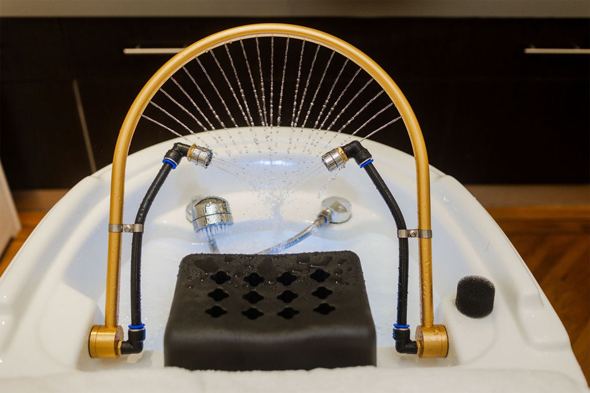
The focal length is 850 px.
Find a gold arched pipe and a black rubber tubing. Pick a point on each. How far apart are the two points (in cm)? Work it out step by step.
Gold arched pipe: at (112, 330), depth ≈ 106.7 cm
Black rubber tubing: at (138, 244), depth ≈ 106.7 cm
Offset in the image plane ≈ 11.2 cm
Depth offset = 106.7 - 106.7 = 0.0 cm
Distance = √(offset in the image plane² + depth offset²) = √(11.2² + 0.0²) = 11.2 cm
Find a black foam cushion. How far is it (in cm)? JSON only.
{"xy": [270, 313], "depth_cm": 102.7}
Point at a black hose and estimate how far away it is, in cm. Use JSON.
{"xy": [402, 243], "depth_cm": 108.2}
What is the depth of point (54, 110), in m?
1.848
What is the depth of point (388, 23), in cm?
174.4
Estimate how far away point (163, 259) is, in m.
1.298
